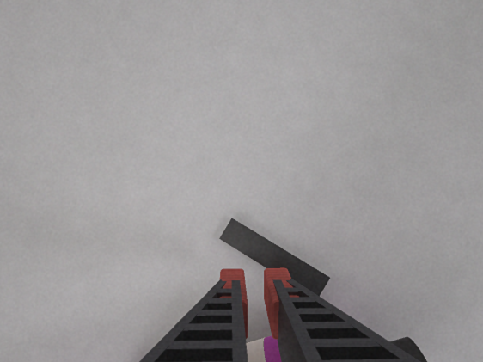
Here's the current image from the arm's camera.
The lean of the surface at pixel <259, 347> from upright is 10 deg.
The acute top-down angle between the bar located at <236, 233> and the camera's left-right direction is 31 deg.
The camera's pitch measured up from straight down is 10 deg.
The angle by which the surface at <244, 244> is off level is 0 deg.
